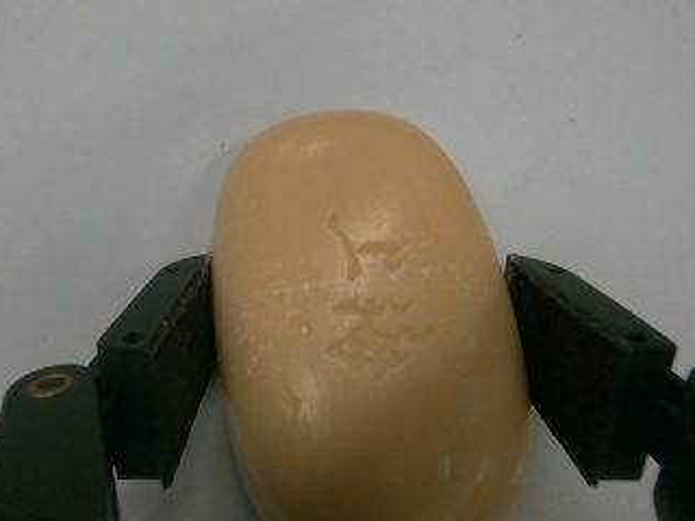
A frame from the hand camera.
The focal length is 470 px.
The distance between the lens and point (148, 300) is 73 mm.
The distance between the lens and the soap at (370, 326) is 74 mm.
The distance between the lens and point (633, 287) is 118 mm.
